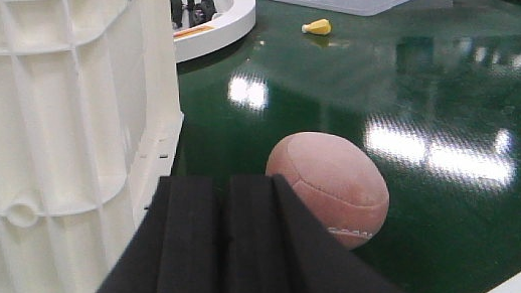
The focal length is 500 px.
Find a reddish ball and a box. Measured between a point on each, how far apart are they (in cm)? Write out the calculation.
Reddish ball: at (333, 184), depth ≈ 30.6 cm
Box: at (30, 107), depth ≈ 23.5 cm
Gap across the image ≈ 16.7 cm
Depth gap = 30.6 - 23.5 = 7.1 cm
Distance = √(gap across the image² + depth gap²) = √(16.7² + 7.1²) = 18.1 cm
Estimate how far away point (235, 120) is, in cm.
53.8
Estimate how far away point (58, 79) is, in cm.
23.7
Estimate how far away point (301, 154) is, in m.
0.325
